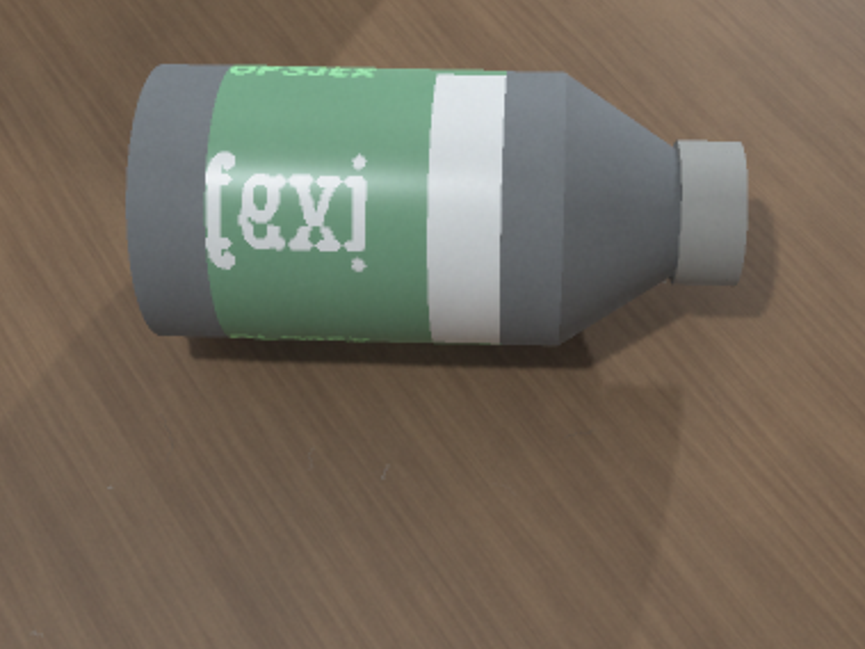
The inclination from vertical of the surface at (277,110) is 85°.
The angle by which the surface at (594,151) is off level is 34°.
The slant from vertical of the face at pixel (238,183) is 63°.
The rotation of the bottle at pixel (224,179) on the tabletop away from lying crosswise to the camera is 3°.
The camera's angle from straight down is 30°.
